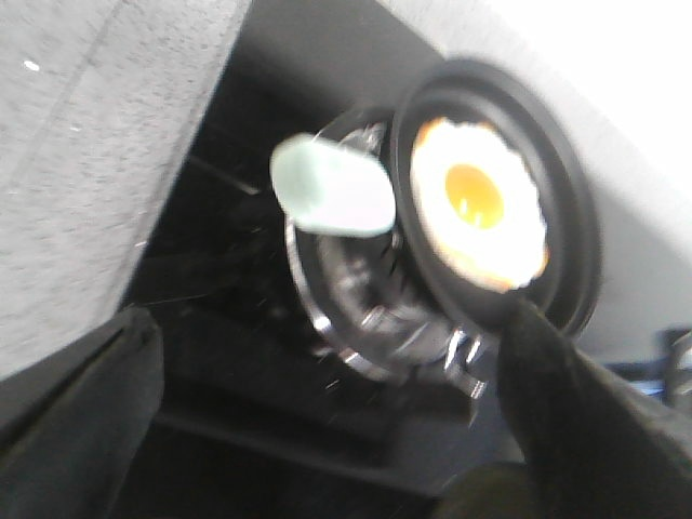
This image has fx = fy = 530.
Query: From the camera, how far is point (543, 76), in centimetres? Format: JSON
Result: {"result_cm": 51.1}
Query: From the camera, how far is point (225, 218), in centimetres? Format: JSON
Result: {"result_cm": 28.0}
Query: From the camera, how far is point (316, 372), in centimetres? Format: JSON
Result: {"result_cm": 29.2}
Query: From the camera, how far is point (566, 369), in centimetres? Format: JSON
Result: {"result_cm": 8.7}
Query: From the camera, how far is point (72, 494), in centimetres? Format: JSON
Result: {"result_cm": 7.7}
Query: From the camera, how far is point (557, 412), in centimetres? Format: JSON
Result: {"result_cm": 8.8}
